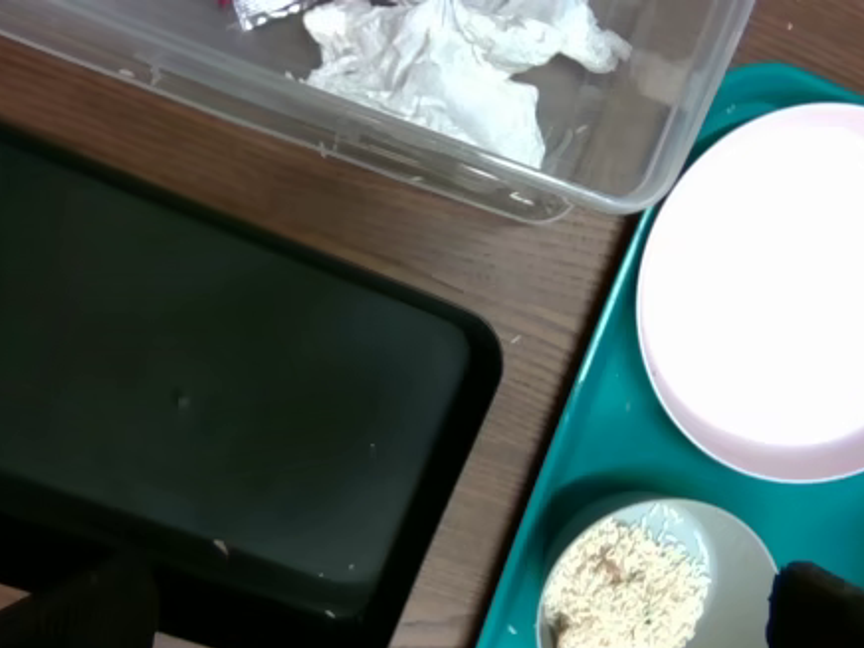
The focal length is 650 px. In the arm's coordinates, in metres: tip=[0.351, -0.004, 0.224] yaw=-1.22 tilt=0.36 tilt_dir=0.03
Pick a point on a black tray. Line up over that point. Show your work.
Black tray: pixel (131, 379)
Spot straight below the gripper: (410, 371)
Error right in the picture ≈ -0.134 m
Error up in the picture ≈ -0.004 m
Picture right, in the arm's axes = (cos(yaw), sin(yaw)) = (cos(-1.22), sin(-1.22)) = (0.344, -0.939)
Picture up, in the arm's axes = (-sin(yaw), cos(yaw)) = (0.939, 0.344)
Move = error right * picture right + error up * picture up = -0.134 * (0.344, -0.939) + (-0.004) * (0.939, 0.344) = (-0.050, 0.124) m
New position = tip + move = (0.351, -0.004) + (-0.050, 0.124) = (0.301, 0.120) m
Length of the move = sqrt((-0.050)^2 + 0.124^2) = 0.134 m
Lined up already (within 0.02 m)? 0.134 >= 0.02, so no
